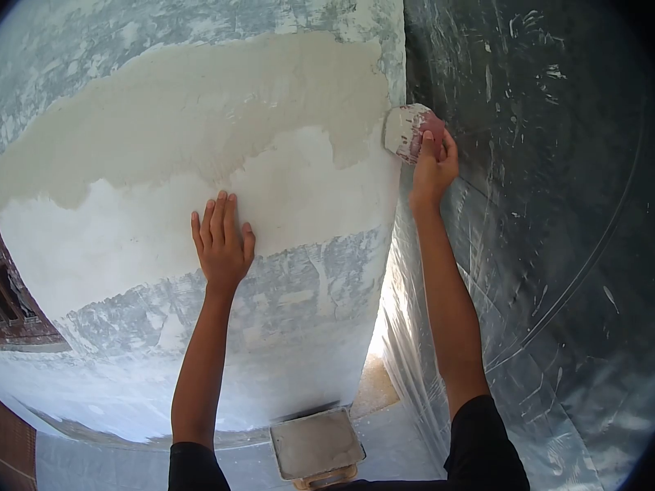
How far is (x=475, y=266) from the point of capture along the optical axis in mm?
417

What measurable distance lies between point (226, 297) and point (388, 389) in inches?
61.22

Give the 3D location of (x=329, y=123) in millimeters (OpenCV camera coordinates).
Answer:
(5, -190, 359)

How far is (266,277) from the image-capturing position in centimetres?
47.4

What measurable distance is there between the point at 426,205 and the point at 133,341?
68.0 cm

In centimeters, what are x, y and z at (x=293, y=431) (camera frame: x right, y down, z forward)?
(-13.5, 80.1, 85.9)

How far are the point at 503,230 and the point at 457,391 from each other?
0.24m

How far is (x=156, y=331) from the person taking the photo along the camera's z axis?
1.466 ft

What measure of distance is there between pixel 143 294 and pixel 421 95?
65.3 centimetres

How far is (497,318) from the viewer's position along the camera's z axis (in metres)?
0.37

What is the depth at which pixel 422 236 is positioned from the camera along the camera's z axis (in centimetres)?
36.0

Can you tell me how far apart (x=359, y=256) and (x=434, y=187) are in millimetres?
230

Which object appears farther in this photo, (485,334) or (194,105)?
(485,334)

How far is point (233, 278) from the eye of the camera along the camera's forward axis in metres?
0.40

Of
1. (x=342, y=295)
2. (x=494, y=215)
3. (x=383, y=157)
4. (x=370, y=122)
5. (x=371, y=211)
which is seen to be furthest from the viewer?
(x=342, y=295)

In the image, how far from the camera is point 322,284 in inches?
20.92

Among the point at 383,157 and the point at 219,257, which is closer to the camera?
the point at 219,257

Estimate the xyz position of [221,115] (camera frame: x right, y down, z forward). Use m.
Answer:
(-0.148, -0.186, 0.299)

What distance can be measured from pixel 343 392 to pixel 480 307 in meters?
0.73

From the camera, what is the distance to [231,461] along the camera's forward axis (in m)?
0.97

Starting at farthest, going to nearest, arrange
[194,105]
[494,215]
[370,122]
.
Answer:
[370,122]
[494,215]
[194,105]

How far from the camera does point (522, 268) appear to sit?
0.29 m

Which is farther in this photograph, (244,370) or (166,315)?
(244,370)
